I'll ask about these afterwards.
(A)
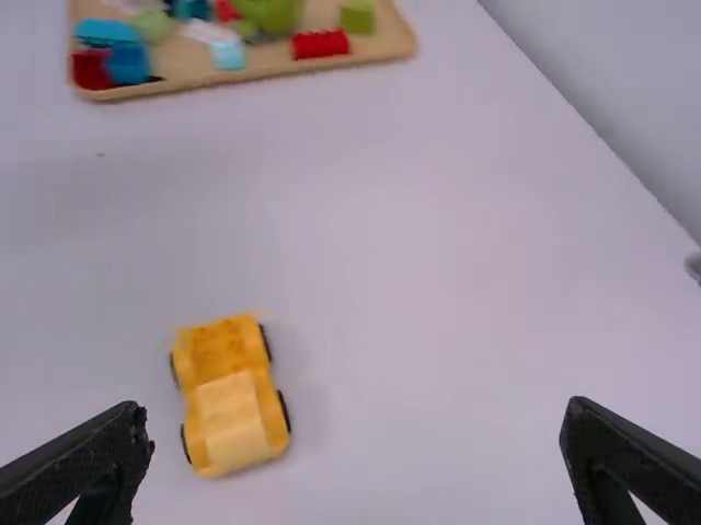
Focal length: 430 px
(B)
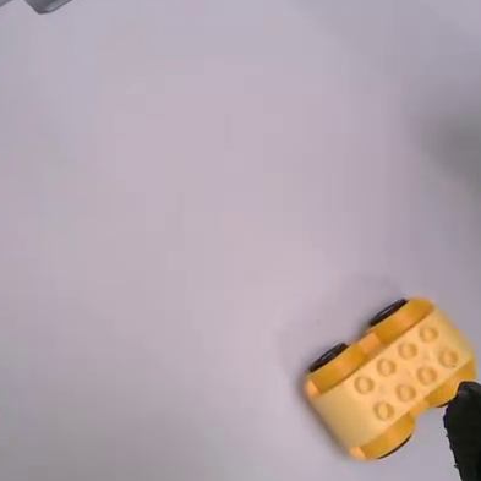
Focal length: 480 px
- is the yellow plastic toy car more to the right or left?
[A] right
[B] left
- [A]
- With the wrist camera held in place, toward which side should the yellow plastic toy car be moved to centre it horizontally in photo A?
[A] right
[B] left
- [A]
